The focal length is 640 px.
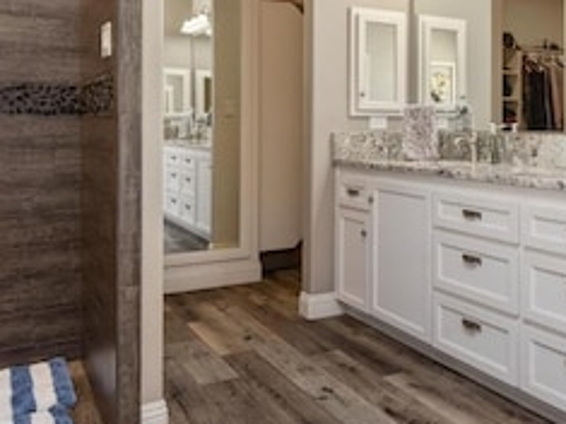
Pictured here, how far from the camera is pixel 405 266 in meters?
2.99

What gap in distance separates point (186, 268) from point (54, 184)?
1.42 meters

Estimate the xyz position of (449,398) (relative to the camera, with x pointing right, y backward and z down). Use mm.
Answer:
(660, -2531, 709)

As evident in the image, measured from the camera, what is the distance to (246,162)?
4.34 m

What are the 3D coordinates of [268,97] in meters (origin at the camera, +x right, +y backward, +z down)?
(-0.08, -4.71, -0.86)

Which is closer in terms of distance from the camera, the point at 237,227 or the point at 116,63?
the point at 116,63

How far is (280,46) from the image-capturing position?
4.68 m

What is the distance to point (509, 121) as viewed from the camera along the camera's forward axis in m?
3.08

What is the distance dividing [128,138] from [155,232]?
0.33m

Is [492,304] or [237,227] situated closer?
[492,304]

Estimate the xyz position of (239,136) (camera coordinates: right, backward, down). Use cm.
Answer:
(-26, -434, -53)

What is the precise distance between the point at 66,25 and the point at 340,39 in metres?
1.39

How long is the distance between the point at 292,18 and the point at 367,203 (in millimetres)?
2071

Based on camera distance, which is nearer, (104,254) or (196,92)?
(104,254)

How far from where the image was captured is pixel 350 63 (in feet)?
11.6

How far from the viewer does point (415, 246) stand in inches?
115

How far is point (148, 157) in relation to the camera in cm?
222

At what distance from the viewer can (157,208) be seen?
2.26m

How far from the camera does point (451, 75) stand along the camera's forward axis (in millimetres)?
3414

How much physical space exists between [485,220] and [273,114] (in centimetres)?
254

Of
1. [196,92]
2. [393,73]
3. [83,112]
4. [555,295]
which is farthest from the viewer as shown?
[196,92]

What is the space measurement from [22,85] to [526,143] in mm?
2313

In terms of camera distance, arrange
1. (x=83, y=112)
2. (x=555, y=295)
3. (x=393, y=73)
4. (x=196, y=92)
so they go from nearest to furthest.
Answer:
(x=555, y=295), (x=83, y=112), (x=393, y=73), (x=196, y=92)
